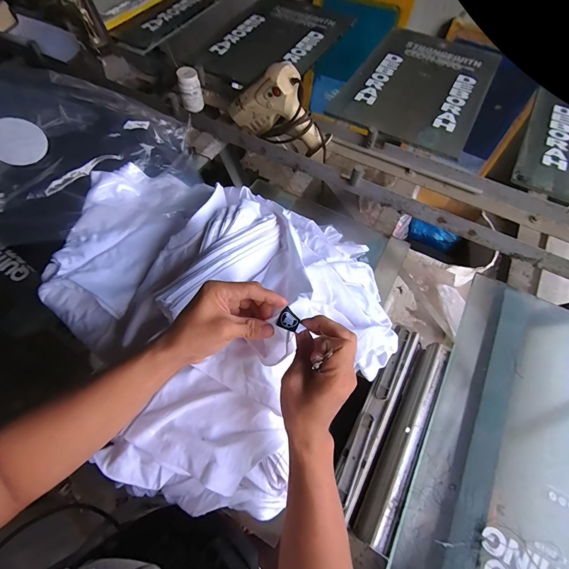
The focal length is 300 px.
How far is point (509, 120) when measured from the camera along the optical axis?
162.5 centimetres

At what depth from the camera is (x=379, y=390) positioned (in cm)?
94.9

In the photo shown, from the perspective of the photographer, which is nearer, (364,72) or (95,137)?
(95,137)

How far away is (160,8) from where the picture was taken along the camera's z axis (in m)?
1.225

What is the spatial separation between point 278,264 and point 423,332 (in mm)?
908

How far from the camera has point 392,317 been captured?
1208mm

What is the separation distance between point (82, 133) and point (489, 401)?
0.896 metres

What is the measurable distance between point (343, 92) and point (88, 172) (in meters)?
0.777

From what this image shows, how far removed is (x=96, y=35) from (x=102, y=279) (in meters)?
0.907

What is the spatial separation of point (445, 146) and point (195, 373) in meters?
0.884

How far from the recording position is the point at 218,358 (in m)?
0.398

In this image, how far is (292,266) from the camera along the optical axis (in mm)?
461

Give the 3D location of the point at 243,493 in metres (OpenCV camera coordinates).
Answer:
(-0.053, 0.270, 0.394)

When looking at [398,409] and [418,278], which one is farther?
[418,278]

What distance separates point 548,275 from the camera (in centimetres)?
134.9

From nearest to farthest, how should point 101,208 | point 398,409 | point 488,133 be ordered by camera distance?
point 101,208 → point 398,409 → point 488,133

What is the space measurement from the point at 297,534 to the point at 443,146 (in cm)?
94.5

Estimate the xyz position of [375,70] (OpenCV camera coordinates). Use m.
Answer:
(0.307, -0.718, 1.022)

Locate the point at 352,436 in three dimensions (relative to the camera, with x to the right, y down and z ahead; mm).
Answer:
(204, 453, 909)

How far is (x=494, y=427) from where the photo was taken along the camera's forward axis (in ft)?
1.637

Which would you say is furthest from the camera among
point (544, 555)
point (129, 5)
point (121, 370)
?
point (129, 5)

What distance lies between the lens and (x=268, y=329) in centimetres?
33.4
